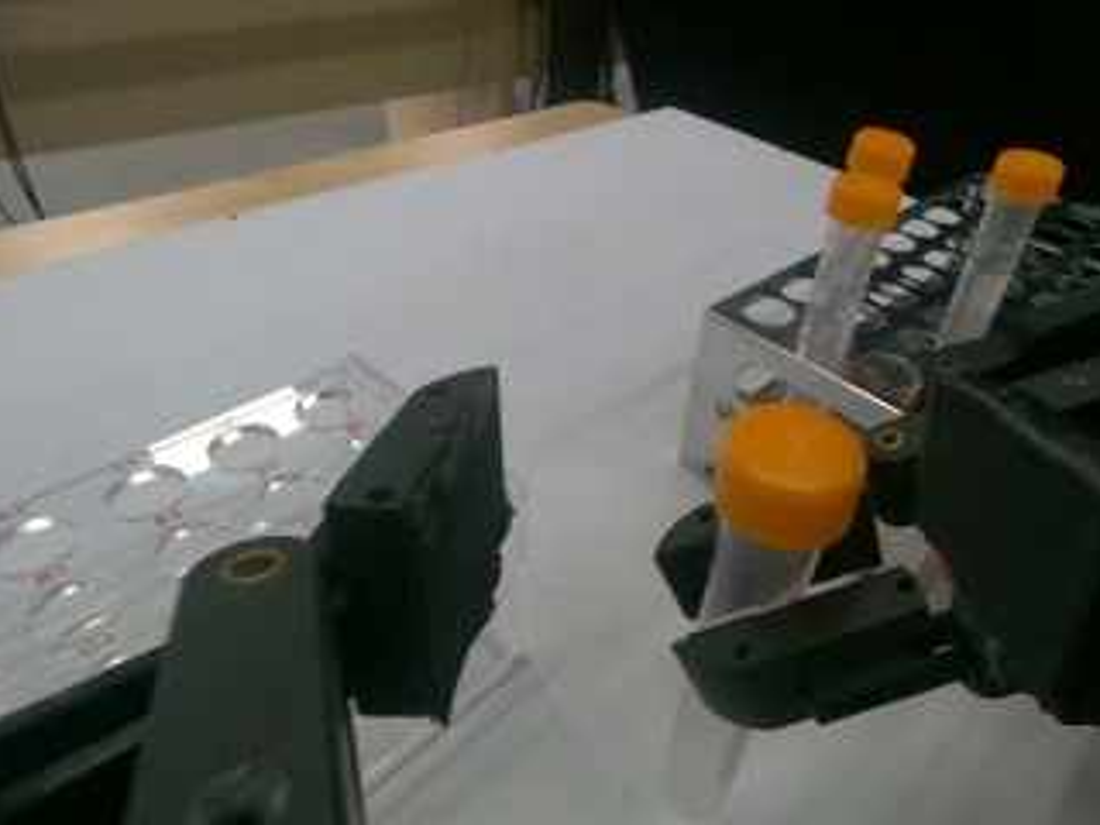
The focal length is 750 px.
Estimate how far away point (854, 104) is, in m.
1.18
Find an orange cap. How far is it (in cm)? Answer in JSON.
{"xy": [795, 462], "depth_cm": 12.0}
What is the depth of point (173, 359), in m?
0.33
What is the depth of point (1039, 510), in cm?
7.6
